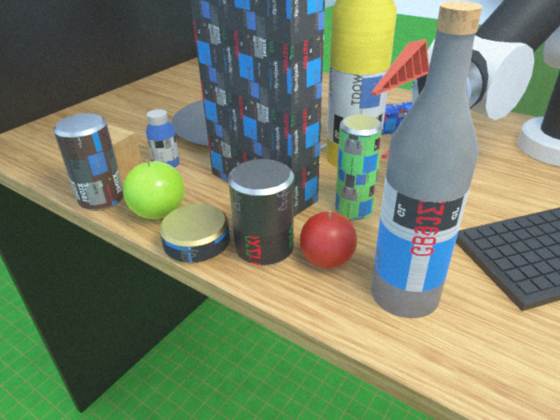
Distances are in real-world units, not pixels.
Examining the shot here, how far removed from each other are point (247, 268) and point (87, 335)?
2.766 feet

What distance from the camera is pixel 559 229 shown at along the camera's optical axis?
0.574 metres

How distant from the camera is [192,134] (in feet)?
2.694

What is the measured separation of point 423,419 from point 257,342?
0.533 metres

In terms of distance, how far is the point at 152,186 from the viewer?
1.938 feet

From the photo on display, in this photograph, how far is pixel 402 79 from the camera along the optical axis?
48.5 cm

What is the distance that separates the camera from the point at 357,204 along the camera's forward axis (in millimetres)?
606

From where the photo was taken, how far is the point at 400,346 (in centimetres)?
45.8

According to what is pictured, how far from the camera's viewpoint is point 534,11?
1.842 ft

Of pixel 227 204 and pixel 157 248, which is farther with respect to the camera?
pixel 227 204

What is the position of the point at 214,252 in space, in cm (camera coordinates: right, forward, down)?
(-7.9, 56.1, 5.2)

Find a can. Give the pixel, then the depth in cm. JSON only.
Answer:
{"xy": [90, 161], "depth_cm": 60.9}

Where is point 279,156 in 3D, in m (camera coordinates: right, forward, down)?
(-0.001, 0.592, -0.069)

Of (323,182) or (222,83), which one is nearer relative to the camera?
(222,83)

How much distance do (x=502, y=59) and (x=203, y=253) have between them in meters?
0.432

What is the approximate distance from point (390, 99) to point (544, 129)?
1.017 ft

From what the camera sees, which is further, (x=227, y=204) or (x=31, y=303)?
(x=31, y=303)

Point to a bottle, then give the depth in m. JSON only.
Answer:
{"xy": [428, 175], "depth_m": 0.385}

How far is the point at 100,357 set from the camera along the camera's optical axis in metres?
1.277
